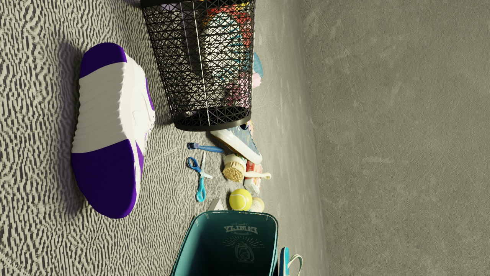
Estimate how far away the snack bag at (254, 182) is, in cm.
116.8
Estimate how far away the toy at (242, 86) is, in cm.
105.6
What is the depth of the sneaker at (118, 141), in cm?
52.4
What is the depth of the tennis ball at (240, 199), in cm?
98.6
